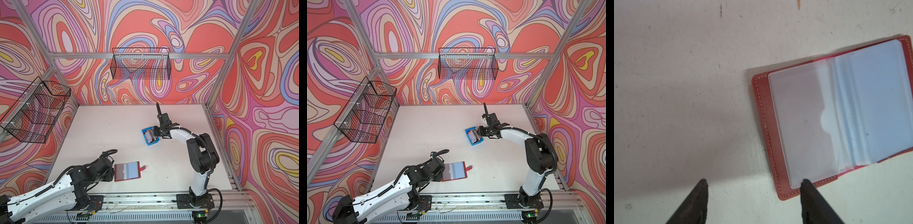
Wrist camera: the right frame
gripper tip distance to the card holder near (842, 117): 10 centimeters
